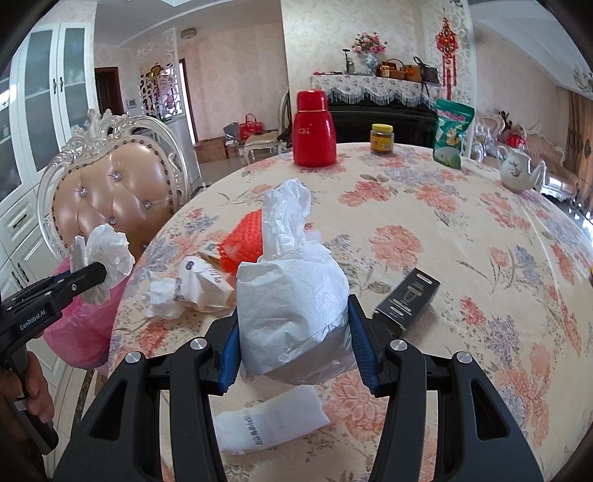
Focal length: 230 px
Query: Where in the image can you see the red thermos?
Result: (314, 130)
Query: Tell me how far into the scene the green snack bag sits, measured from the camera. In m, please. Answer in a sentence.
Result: I'd estimate 0.581 meters.
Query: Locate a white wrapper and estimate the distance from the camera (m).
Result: (267, 423), 0.136 meters
